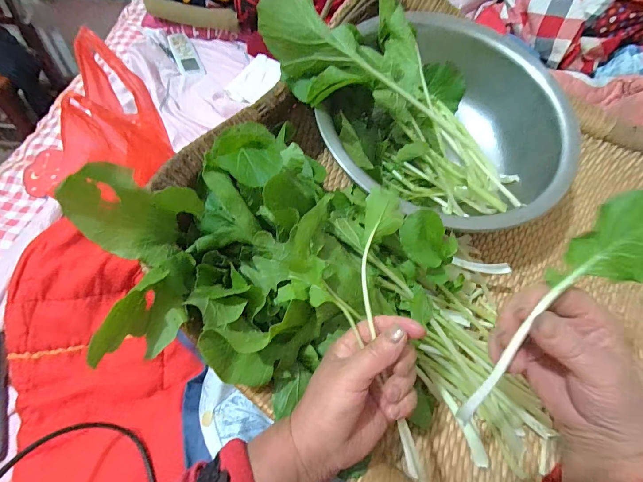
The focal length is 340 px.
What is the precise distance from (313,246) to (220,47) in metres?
0.774

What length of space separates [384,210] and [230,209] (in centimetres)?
14.0

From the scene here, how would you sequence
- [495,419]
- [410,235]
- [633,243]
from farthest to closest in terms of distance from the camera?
[495,419] → [410,235] → [633,243]

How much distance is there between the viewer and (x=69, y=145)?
1.288 ft

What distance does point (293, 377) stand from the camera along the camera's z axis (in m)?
0.287

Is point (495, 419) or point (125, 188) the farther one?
point (495, 419)

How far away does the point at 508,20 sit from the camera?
2.422 feet

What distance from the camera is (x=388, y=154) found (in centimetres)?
46.8

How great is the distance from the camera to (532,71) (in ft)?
1.502

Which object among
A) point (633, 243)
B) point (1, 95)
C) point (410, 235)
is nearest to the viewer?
point (633, 243)

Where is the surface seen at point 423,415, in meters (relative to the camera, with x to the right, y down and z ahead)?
(0.106, 0.182, 0.355)

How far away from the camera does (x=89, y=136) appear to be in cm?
40.1

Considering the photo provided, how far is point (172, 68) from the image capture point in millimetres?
780

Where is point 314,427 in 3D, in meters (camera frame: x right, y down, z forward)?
(-0.005, 0.129, 0.236)

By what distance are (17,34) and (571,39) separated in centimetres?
169.9

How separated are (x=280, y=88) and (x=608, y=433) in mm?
428

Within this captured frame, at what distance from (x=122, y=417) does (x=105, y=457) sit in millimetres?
55

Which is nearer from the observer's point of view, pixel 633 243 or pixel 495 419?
pixel 633 243

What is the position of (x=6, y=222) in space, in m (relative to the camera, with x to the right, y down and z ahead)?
(-0.504, -0.029, 0.545)

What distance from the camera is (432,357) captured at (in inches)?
14.15

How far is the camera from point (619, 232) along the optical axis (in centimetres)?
23.0

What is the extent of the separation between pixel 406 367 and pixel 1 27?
169.7 centimetres

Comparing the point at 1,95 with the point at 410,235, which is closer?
the point at 410,235
